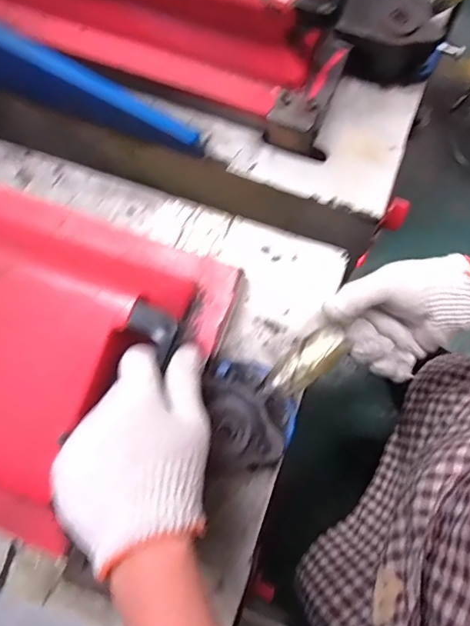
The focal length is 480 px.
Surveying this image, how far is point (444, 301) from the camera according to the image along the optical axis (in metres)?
0.40

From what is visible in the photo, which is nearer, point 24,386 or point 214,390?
point 24,386

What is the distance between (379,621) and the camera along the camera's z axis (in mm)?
417

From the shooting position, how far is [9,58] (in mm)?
469

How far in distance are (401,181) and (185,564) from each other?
125.7cm

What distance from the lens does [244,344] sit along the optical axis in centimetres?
50.2

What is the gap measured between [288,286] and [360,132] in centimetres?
19.9

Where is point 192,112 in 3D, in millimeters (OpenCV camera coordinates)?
(-50, -236, 540)

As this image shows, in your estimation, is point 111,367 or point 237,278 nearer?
point 111,367

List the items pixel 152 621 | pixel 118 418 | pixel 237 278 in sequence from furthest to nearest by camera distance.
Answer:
pixel 237 278 > pixel 118 418 > pixel 152 621

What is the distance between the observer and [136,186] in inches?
20.95

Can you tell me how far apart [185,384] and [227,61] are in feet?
1.13

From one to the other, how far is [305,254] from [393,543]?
27.6cm

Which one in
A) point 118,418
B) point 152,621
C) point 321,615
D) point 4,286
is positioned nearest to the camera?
point 152,621

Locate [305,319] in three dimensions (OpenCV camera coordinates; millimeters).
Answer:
(73, 5, 496)

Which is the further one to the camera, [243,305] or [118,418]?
[243,305]

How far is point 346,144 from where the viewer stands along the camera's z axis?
0.52 meters

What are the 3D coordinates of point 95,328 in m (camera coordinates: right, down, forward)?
(-0.108, 0.010, 0.395)

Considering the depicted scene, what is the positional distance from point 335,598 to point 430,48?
2.011ft

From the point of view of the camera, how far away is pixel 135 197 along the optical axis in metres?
0.53

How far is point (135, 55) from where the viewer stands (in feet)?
1.69

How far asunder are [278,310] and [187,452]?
19.9 cm

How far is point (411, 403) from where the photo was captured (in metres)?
0.66
